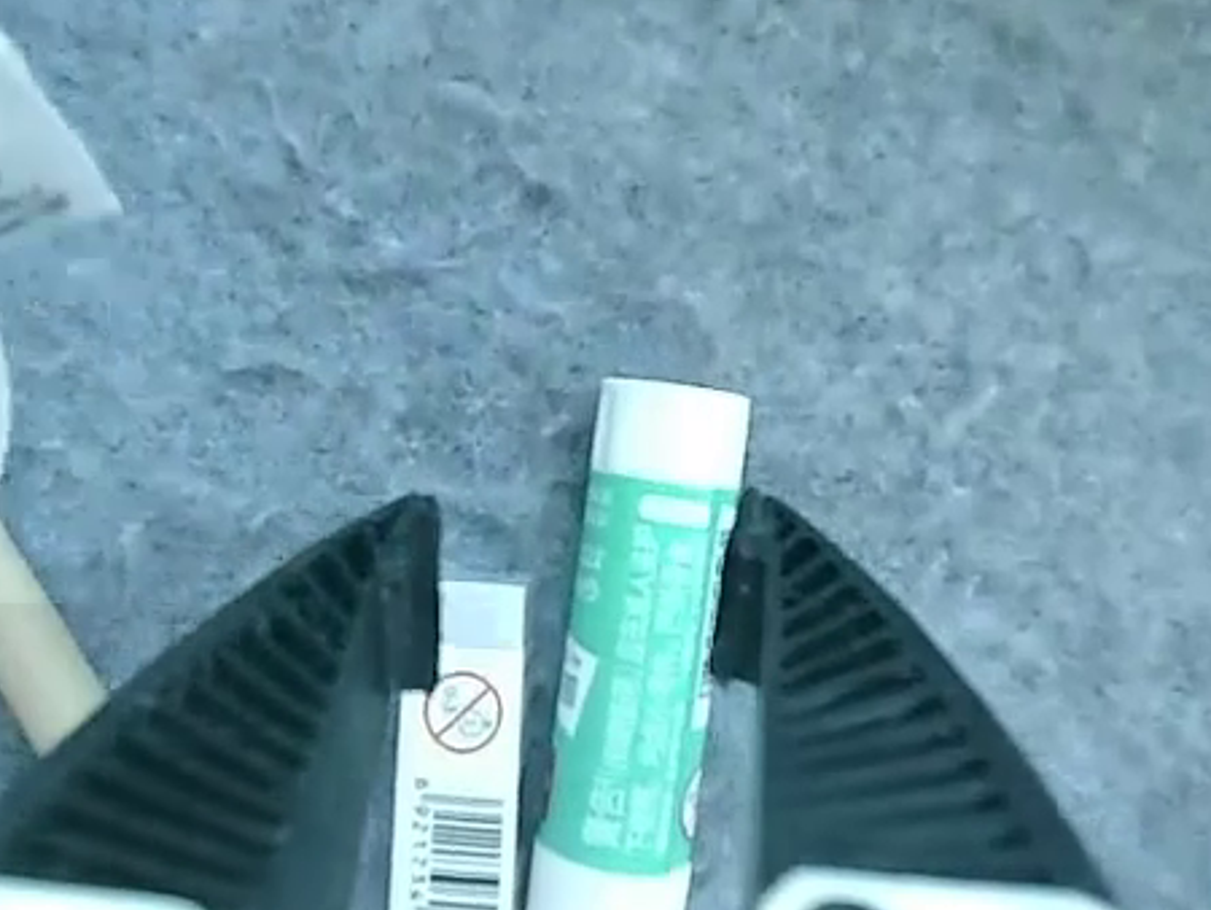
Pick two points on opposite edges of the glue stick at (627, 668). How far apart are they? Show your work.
Real span ~ 1.8 cm
Endpoints: (566, 660), (708, 679)
Span in pixels = sqrt((708 - 566)**2 + (679 - 660)**2) = 143 px
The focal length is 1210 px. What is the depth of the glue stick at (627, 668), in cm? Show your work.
Distance from the camera = focal length * real span / span in pixels = 1210 * 1.8 / 143 = 15.2 cm
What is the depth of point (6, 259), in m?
0.18
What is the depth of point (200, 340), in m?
0.18
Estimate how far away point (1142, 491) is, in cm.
16.7
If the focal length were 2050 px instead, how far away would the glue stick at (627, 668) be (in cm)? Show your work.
Distance from the camera = focal length * real span / span in pixels = 2050 * 1.8 / 143 = 25.8 cm
